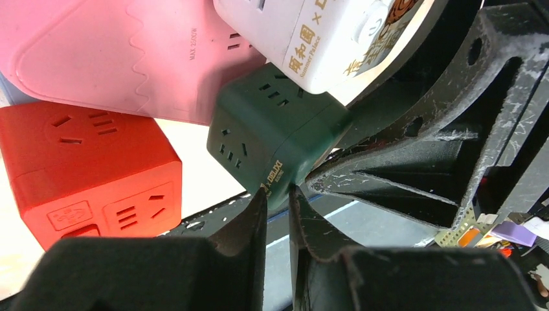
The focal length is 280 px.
Query: With a horizontal ruler's zero at the left edge of the photo, which has the larger reading, the round power button located at (374, 16) or the dark green cube plug located at (279, 126)?
Result: the round power button
Query: Looking at a see-through print of this image from behind, is the round power button located at (374, 16) to the right or left of the dark green cube plug located at (279, 126)?
Result: left
